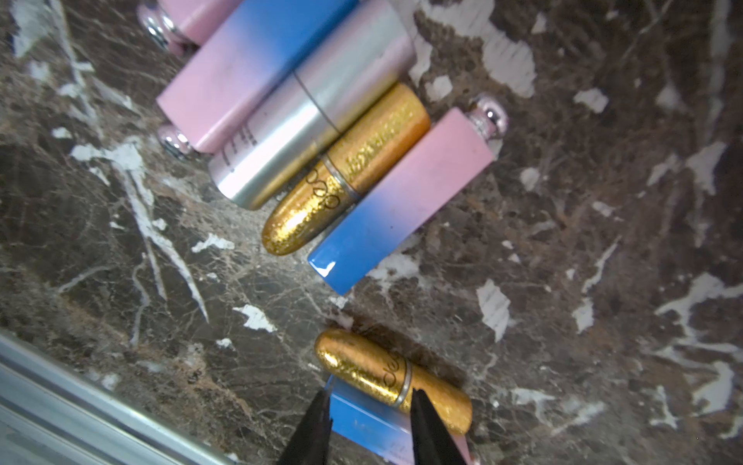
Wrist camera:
Measured along the approach axis, the fingertips are short of the loose gold lipstick at x=374, y=370 by 0.011 m.
The Euclidean distance from the gripper fingertips to the blue-and-pink lipstick at x=362, y=426 is 0.033 m.
